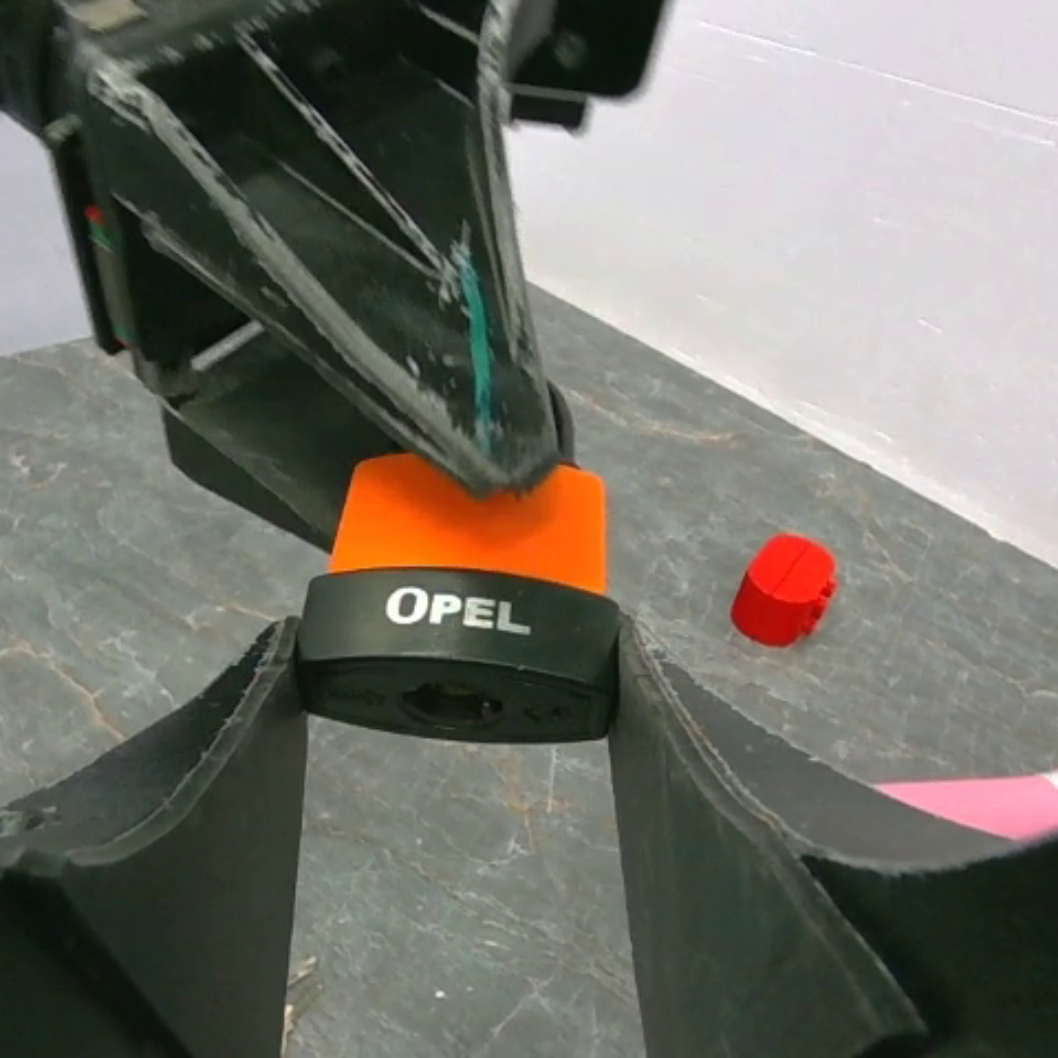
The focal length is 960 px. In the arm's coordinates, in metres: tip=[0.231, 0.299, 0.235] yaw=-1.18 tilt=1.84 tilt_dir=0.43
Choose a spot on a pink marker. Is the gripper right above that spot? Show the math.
Pink marker: pixel (1023, 805)
Going straight down, the gripper lands at: (464, 641)
Gap right in the image: about 0.255 m
Gap up in the image: about 0.141 m, ignoring height (the point only appears below the landing spot because of the viewpoint)
Image right, in the arm's axes = (cos(yaw), sin(yaw)) = (cos(-1.18), sin(-1.18)) = (0.381, -0.925)
Image up, in the arm's axes = (-sin(yaw), cos(yaw)) = (0.925, 0.381)
Move = gap right * image right + gap up * image up = 0.255 * (0.381, -0.925) + 0.141 * (0.925, 0.381) = (0.228, -0.182) m
Goal = tip + move = (0.231, 0.299) + (0.228, -0.182) = (0.459, 0.117) m
Length of the move = sqrt(0.228^2 + (-0.182)^2) = 0.292 m
Lined up (within 0.02 m)? 0.292 >= 0.02, so no
